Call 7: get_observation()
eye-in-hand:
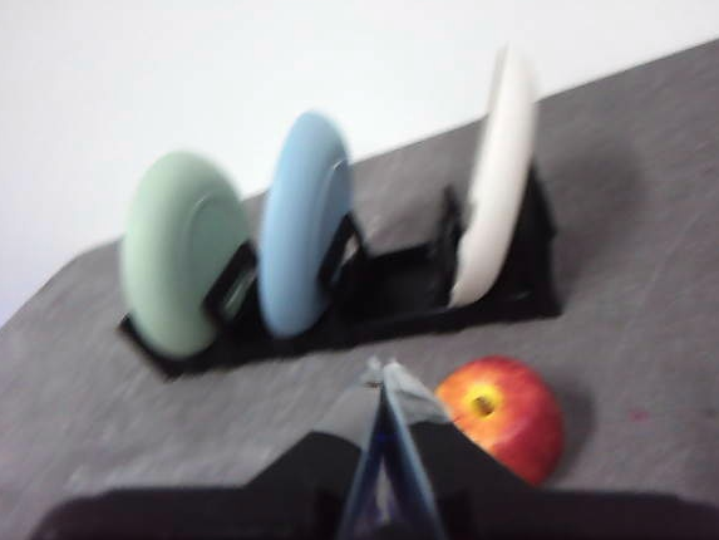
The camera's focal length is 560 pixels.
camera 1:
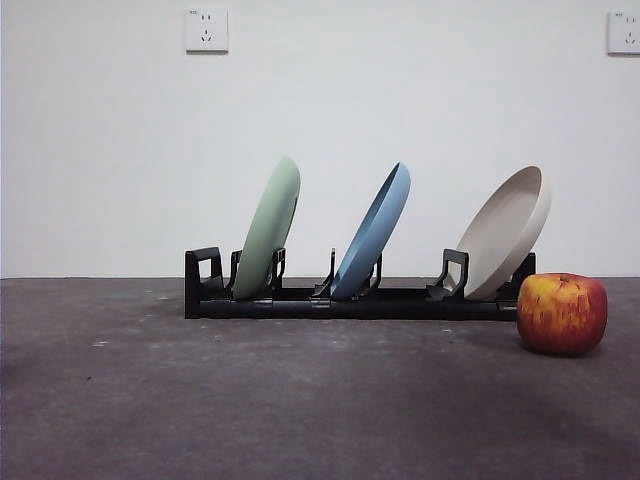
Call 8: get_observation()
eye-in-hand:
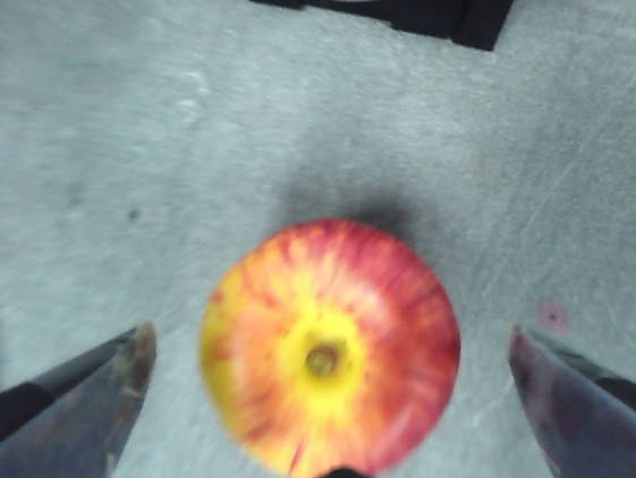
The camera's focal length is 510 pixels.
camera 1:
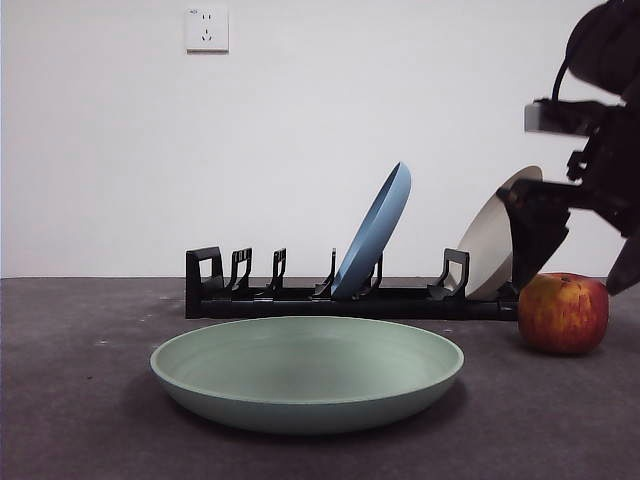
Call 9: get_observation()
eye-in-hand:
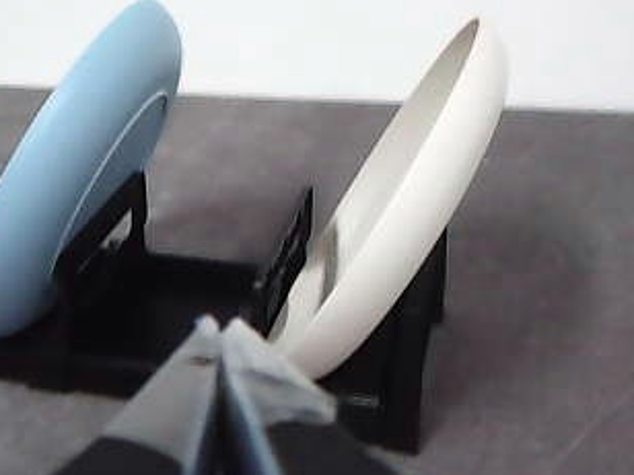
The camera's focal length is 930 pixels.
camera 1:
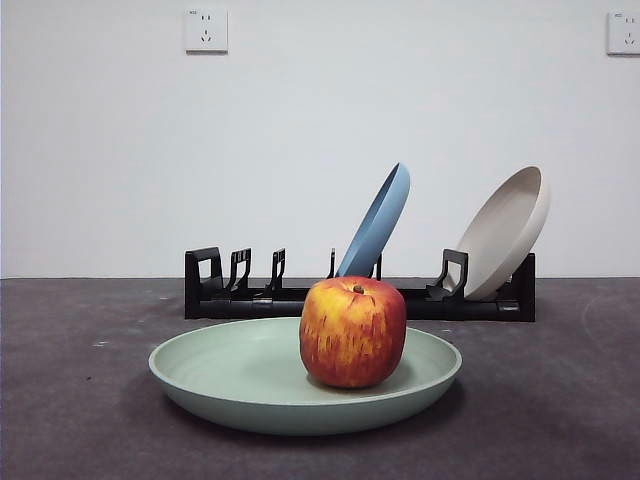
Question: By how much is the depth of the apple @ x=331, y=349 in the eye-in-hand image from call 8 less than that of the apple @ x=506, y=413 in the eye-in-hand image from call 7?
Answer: 16.8 centimetres

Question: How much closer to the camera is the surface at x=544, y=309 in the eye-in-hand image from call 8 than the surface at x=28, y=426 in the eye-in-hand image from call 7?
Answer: 47.0 centimetres

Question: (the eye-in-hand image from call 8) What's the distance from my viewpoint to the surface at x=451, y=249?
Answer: about 18.8 centimetres

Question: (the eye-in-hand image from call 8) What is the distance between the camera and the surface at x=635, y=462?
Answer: about 6.8 centimetres

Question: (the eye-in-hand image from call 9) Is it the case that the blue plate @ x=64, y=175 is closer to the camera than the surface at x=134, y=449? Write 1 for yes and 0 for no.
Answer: 0

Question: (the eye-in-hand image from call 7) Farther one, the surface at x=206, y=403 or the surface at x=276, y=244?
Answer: the surface at x=206, y=403

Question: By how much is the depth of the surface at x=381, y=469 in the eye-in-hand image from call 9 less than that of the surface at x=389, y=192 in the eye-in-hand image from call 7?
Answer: 62.3 centimetres

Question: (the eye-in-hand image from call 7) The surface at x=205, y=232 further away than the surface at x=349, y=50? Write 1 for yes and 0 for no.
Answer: 0

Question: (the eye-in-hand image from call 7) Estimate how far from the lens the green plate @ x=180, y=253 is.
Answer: about 47.7 centimetres

